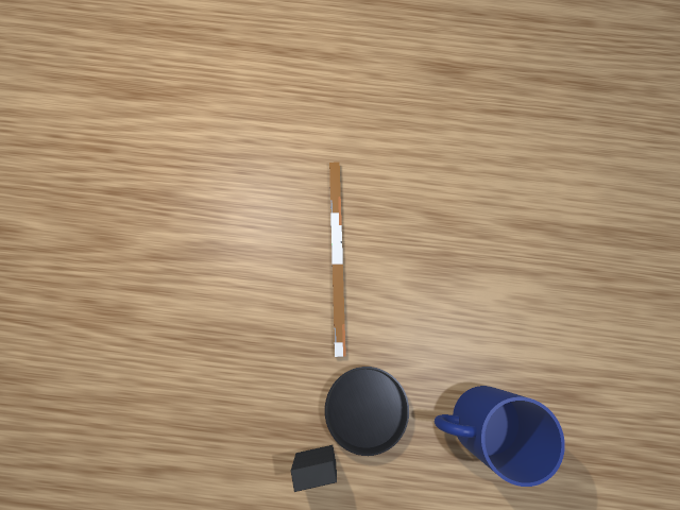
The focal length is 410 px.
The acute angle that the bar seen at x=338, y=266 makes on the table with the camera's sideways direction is 88°.
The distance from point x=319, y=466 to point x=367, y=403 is 9 cm.
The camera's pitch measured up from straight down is 11°.
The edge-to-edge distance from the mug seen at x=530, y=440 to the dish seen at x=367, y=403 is 3 cm.
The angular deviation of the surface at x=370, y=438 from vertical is 90°.
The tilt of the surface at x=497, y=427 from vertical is 90°.
